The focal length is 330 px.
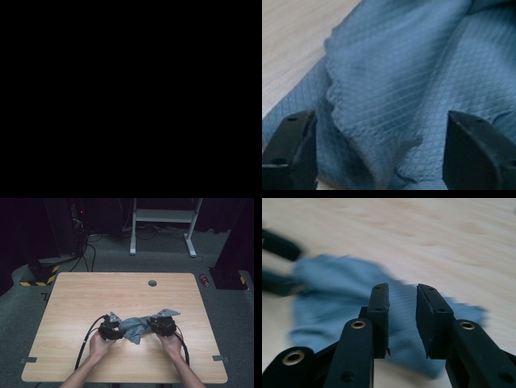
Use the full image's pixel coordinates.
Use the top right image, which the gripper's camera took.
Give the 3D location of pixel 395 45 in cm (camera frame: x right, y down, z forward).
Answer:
(0.2, -1.9, 12.8)

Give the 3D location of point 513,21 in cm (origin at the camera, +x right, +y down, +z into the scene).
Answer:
(5.9, -3.5, 16.8)

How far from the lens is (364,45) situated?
12.8 centimetres

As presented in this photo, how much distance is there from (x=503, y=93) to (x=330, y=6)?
9.9 centimetres

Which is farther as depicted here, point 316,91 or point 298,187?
point 316,91

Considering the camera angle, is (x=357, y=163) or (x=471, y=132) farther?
(x=357, y=163)

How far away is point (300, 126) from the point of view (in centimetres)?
8.6

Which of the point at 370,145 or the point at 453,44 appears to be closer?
the point at 370,145

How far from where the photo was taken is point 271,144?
76 mm

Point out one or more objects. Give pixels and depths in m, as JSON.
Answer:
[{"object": "blue-grey cloth", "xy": [450, 66], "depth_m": 0.144}]

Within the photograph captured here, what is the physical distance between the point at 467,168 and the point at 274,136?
0.049 meters

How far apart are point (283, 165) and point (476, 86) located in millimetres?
94

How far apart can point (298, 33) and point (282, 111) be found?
0.056 metres

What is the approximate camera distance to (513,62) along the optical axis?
0.504 ft

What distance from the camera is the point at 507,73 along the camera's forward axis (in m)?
0.144

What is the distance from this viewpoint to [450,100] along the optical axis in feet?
0.454

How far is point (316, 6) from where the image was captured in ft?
0.577

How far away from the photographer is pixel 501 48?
0.152m
